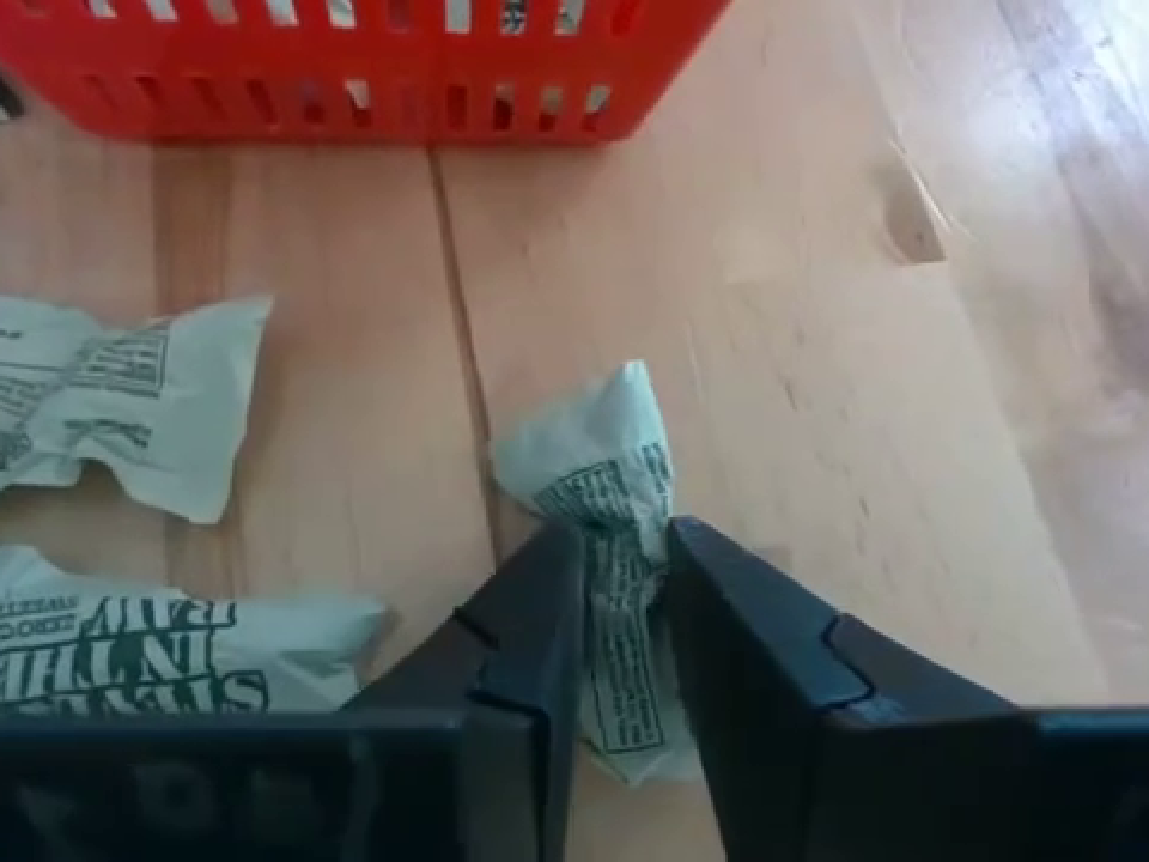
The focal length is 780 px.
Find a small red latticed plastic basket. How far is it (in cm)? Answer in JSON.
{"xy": [336, 58], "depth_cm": 10.2}
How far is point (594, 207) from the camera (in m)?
0.130
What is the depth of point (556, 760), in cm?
6.7
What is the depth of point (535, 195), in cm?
13.0
